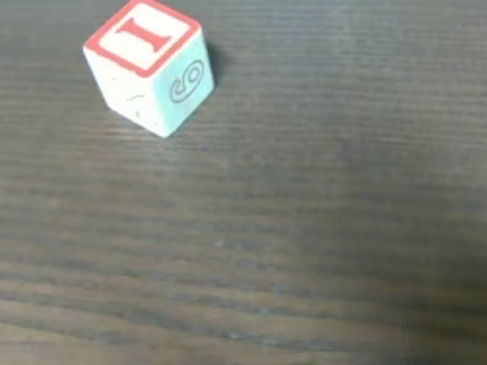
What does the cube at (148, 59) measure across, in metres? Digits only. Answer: 0.041
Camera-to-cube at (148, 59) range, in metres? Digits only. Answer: 0.205
